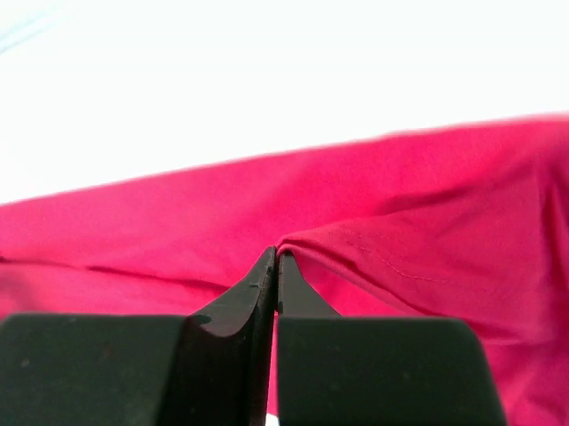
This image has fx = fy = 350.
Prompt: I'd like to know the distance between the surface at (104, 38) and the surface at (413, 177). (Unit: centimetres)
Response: 27.1cm

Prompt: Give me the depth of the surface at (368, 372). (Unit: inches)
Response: 1.2in

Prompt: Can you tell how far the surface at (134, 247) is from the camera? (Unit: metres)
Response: 0.295m

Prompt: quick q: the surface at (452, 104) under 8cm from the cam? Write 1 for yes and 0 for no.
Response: 0

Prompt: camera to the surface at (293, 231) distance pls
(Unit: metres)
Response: 0.232m

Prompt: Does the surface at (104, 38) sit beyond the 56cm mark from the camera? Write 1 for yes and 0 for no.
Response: 0

